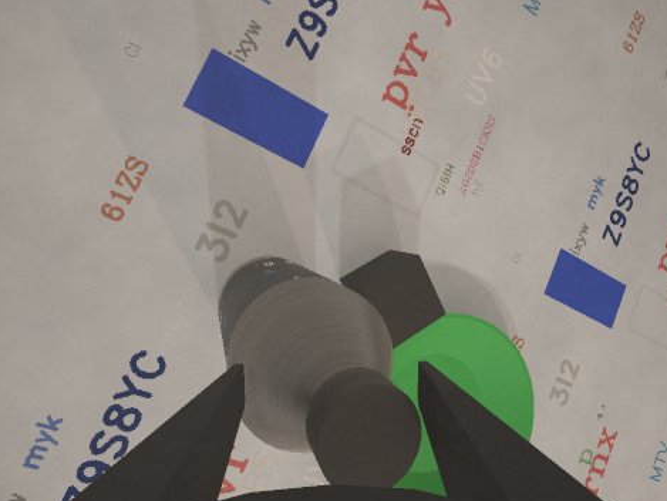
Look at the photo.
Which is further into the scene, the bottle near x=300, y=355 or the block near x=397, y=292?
the block
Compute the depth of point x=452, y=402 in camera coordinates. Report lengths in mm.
105mm
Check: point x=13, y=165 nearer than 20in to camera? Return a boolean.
true
